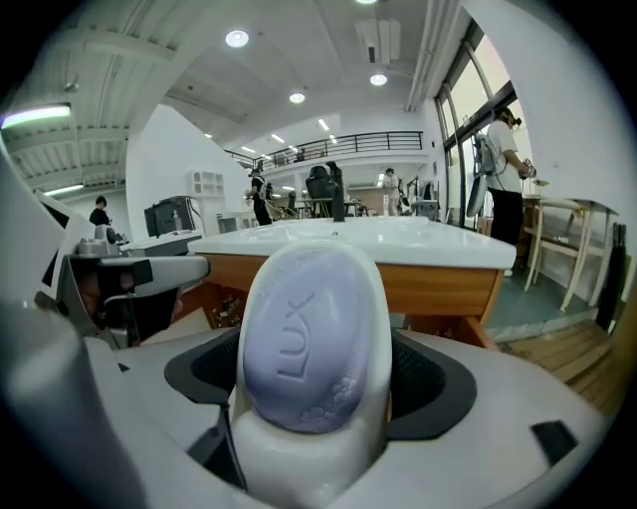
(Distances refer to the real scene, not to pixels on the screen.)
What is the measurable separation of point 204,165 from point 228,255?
175.27 inches

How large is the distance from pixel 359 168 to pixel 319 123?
2678mm

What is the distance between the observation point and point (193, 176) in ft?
8.733

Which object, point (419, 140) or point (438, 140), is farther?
point (419, 140)

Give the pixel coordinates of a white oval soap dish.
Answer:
(300, 458)

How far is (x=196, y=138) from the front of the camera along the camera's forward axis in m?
2.575

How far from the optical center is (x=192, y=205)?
201.0 cm

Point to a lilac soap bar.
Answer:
(304,327)

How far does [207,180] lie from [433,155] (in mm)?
6619

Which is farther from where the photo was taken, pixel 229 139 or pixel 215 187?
pixel 229 139

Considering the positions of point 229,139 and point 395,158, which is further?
point 229,139

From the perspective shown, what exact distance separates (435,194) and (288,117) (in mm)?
6446

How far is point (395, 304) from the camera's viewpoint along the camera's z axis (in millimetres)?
175

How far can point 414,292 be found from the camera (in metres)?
0.163

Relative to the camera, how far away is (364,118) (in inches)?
177.30

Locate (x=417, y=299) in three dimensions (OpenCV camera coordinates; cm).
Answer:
(12.3, 5.4, 16.3)

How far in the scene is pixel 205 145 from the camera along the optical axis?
2.869 metres

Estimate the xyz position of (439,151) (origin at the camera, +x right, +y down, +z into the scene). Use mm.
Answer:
(3657, -3153, 3260)

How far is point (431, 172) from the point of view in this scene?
391.0 centimetres
